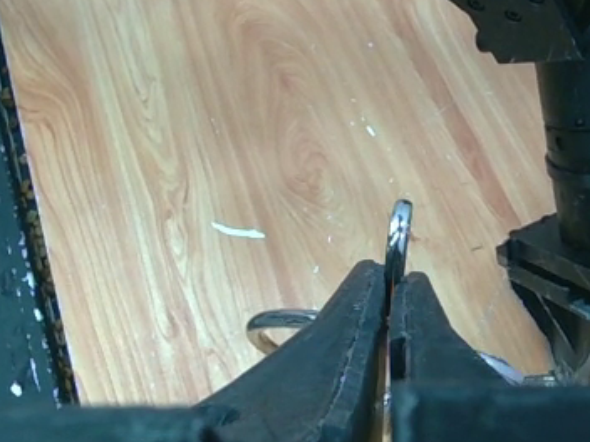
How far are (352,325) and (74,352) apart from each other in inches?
14.04

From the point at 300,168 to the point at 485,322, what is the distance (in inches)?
5.96

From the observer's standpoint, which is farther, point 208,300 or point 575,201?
point 208,300

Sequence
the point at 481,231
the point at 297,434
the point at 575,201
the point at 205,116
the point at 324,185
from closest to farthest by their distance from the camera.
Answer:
the point at 297,434 < the point at 575,201 < the point at 481,231 < the point at 324,185 < the point at 205,116

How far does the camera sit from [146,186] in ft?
1.555

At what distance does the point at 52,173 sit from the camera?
487 mm

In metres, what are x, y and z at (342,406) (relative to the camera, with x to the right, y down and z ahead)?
(0.006, 0.020, 0.080)

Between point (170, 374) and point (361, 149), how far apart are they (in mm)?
177

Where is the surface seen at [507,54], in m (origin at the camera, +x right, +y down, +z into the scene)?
(0.077, -0.061, 0.251)

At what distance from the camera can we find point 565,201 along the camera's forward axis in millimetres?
288

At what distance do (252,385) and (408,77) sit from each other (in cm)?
41.9

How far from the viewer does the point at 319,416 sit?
7.6 centimetres

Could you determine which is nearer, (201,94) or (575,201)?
(575,201)

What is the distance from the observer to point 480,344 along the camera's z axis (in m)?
0.403

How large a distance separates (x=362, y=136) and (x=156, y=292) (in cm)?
15.9

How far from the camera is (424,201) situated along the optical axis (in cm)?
44.3

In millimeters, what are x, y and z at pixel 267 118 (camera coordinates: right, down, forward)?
(-16, -68, 483)

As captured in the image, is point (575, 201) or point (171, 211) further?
point (171, 211)

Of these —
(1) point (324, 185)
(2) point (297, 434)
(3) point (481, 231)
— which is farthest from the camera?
(1) point (324, 185)

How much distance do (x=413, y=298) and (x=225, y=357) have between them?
1.031 feet

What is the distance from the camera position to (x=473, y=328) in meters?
0.407

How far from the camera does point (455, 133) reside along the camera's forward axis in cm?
45.9

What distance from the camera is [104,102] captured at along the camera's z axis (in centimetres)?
50.4
